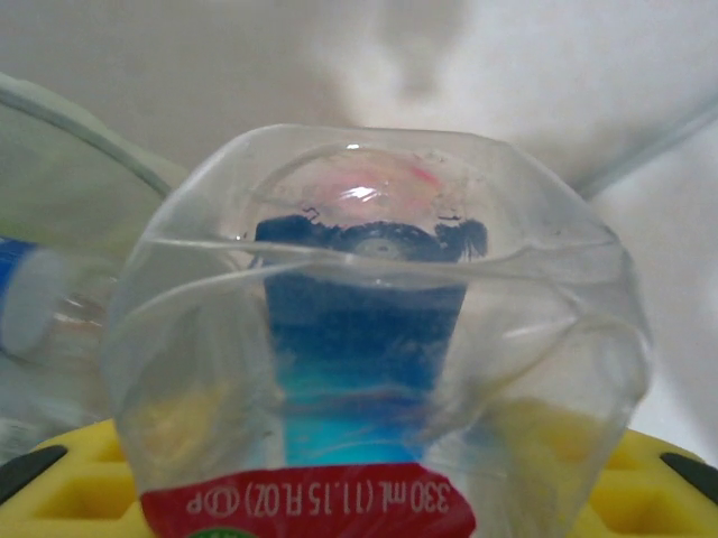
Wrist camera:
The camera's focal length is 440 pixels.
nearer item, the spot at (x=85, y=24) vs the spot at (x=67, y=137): the spot at (x=67, y=137)
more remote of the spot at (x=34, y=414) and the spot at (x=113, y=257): the spot at (x=113, y=257)
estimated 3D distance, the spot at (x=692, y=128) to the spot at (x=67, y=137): 85.8cm
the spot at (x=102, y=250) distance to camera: 27.1cm
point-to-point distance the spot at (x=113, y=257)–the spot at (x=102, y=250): 0.8cm
